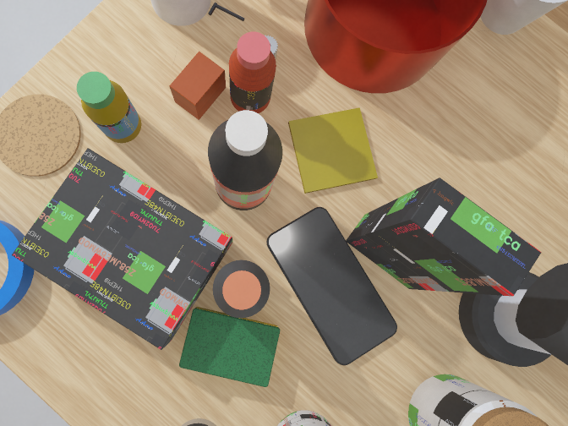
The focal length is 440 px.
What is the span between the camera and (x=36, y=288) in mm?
440

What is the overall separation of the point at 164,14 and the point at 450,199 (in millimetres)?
370

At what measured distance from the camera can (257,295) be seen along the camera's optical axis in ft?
1.115

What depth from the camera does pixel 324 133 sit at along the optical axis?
49.0cm

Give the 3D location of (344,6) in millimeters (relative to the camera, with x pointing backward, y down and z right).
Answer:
(-517, -242, 70)

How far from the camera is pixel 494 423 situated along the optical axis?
34.6cm

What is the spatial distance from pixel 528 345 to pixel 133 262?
14.55 inches

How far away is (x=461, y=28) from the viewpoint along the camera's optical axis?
0.464 m

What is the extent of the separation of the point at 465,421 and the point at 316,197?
24.8 centimetres

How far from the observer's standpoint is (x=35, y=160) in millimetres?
454

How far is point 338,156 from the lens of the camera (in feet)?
1.600

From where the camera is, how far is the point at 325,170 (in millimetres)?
484

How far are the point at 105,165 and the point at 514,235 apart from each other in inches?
13.64

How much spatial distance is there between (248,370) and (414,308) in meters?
0.190

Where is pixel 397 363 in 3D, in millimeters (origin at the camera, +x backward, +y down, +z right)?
(-468, 159, 119)

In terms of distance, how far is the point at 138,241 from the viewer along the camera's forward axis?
1.312 feet

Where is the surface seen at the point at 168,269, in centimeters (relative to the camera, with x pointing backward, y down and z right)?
(-39.9, 5.2, -10.7)
